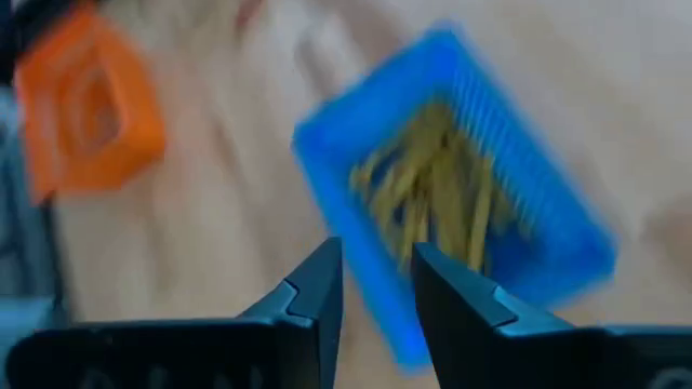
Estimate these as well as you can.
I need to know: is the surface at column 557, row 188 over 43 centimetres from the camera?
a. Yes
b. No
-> b
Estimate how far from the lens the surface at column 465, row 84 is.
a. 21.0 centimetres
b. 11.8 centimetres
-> a
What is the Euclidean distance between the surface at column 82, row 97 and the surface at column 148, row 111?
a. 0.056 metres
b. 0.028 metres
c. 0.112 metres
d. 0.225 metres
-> c
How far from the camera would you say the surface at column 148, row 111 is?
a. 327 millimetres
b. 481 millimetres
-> a
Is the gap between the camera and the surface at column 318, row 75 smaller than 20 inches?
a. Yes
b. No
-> a
